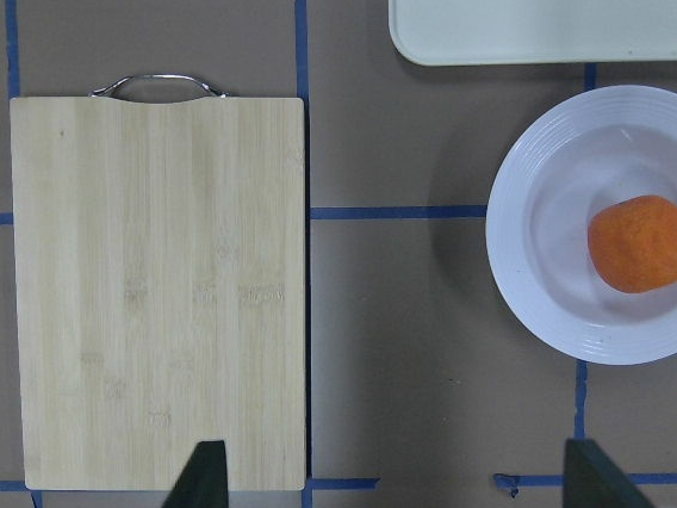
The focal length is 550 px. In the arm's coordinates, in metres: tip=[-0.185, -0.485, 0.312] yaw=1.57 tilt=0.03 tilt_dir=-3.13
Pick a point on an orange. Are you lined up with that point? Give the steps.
Orange: pixel (643, 247)
Where the gripper would land: (362, 297)
Error right in the picture ≈ 0.202 m
Error up in the picture ≈ 0.044 m
Picture right, in the arm's axes = (cos(yaw), sin(yaw)) = (cos(1.57), sin(1.57)) = (0.001, 1.000)
Picture up, in the arm's axes = (-sin(yaw), cos(yaw)) = (-1.000, 0.001)
Move = error right × picture right + error up × picture up = 0.202 × (0.001, 1.000) + 0.044 × (-1.000, 0.001) = (-0.044, 0.202) m
New position = tip + move = (-0.185, -0.485) + (-0.044, 0.202) = (-0.229, -0.283) m
Length of the move = √((-0.044)² + 0.202²) = 0.207 m
Lined up (within 0.02 m)? 0.207 ≥ 0.02, so no
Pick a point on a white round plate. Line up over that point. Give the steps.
White round plate: pixel (613, 146)
Where the gripper would land: (362, 297)
Error right in the picture ≈ 0.203 m
Error up in the picture ≈ 0.124 m
Picture right, in the arm's axes = (cos(yaw), sin(yaw)) = (cos(1.57), sin(1.57)) = (0.001, 1.000)
Picture up, in the arm's axes = (-sin(yaw), cos(yaw)) = (-1.000, 0.001)
Move = error right × picture right + error up × picture up = 0.203 × (0.001, 1.000) + 0.124 × (-1.000, 0.001) = (-0.124, 0.203) m
New position = tip + move = (-0.185, -0.485) + (-0.124, 0.203) = (-0.309, -0.282) m
Length of the move = √((-0.124)² + 0.203²) = 0.238 m
Lined up already (within 0.02 m)? 0.238 ≥ 0.02, so no
